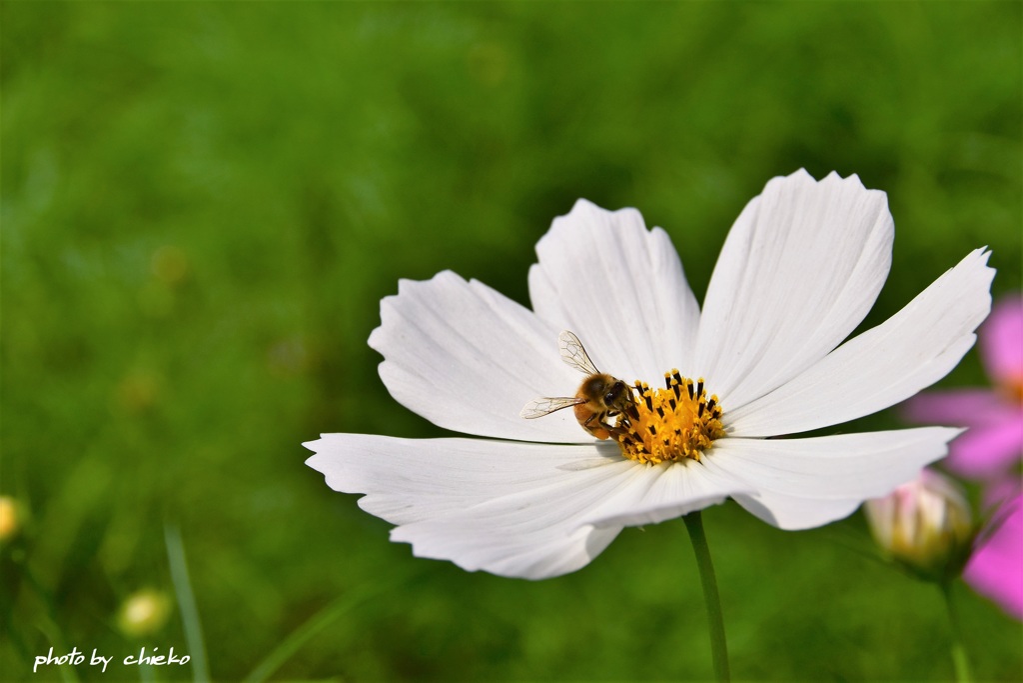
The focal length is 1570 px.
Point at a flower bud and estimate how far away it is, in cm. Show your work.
Location: (925, 526)
Edges: (891, 493), (964, 564)
Apparent span = sqrt((964 - 891)^2 + (564 - 493)^2) = 102 px
Physical span: about 1.1 cm
Distance = focal length * physical span / apparent span = 1570 * 1.1 / 102 = 16.9 cm
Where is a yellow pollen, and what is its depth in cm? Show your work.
Location: (669, 422)
Edges: (618, 440), (717, 403)
Apparent span = sqrt((717 - 618)^2 + (440 - 403)^2) = 106 px
Physical span: about 1.2 cm
Distance = focal length * physical span / apparent span = 1570 * 1.2 / 106 = 17.8 cm
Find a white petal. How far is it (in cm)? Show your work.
Location: (480, 499)
Edges: (308, 462), (618, 526)
Apparent span = sqrt((618 - 308)^2 + (526 - 462)^2) = 317 px
Physical span: about 3.3 cm
Distance = focal length * physical span / apparent span = 1570 * 3.3 / 317 = 16.3 cm
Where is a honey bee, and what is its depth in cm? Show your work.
Location: (588, 394)
Edges: (557, 346), (621, 430)
Apparent span = sqrt((621 - 557)^2 + (430 - 346)^2) = 106 px
Physical span: about 1.2 cm
Distance = focal length * physical span / apparent span = 1570 * 1.2 / 106 = 17.8 cm
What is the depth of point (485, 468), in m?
0.173
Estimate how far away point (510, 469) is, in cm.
17.4
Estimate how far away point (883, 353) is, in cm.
16.8
